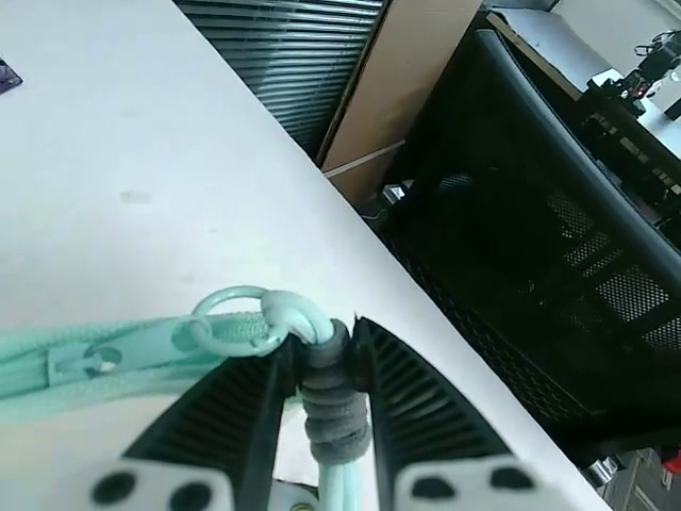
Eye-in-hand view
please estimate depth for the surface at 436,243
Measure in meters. About 0.580 m from the camera.
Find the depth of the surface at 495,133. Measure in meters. Estimated at 0.444 m.
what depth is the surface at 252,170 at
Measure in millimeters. Depth: 466 mm.
